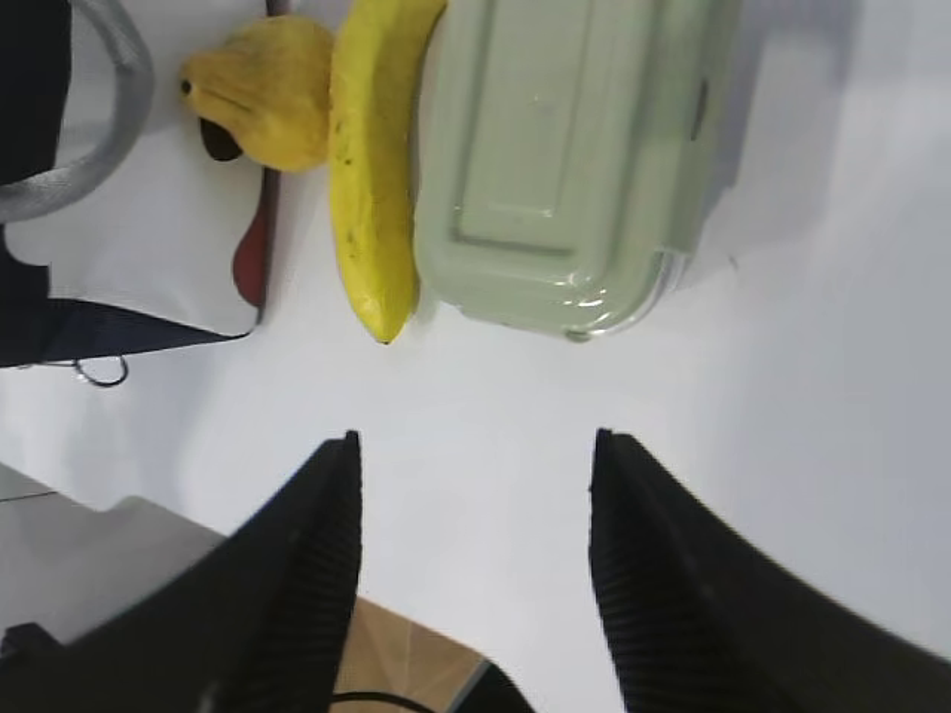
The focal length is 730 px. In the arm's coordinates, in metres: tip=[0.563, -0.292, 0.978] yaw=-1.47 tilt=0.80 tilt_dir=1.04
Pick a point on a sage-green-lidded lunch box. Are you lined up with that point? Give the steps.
Sage-green-lidded lunch box: at (575, 112)
Going straight down, the gripper lands at: (770, 408)
Offset right in the picture ≈ -0.042 m
Offset up in the picture ≈ 0.096 m
Picture right, in the arm's axes = (cos(yaw), sin(yaw)) = (cos(-1.47), sin(-1.47)) = (0.101, -0.995)
Picture up, in the arm's axes = (-sin(yaw), cos(yaw)) = (0.995, 0.101)
Move = offset right · picture right + offset up · picture up = -0.042 · (0.101, -0.995) + 0.096 · (0.995, 0.101) = (0.091, 0.051) m
Goal = tip + move = (0.563, -0.292) + (0.091, 0.051) = (0.654, -0.241) m
Distance to move = √(0.091² + 0.051²) = 0.104 m
Lined up (within 0.02 m)? 0.104 ≥ 0.02, so no
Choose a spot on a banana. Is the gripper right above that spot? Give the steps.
Banana: at (384, 36)
Going straight down, the gripper lands at: (770, 408)
Offset right in the picture ≈ -0.155 m
Offset up in the picture ≈ 0.157 m
Picture right, in the arm's axes = (cos(yaw), sin(yaw)) = (cos(-1.47), sin(-1.47)) = (0.101, -0.995)
Picture up, in the arm's axes = (-sin(yaw), cos(yaw)) = (0.995, 0.101)
Move = offset right · picture right + offset up · picture up = -0.155 · (0.101, -0.995) + 0.157 · (0.995, 0.101) = (0.141, 0.170) m
Goal = tip + move = (0.563, -0.292) + (0.141, 0.170) = (0.704, -0.122) m
Distance to move = √(0.141² + 0.170²) = 0.221 m
Lined up (within 0.02 m)? 0.221 ≥ 0.02, so no
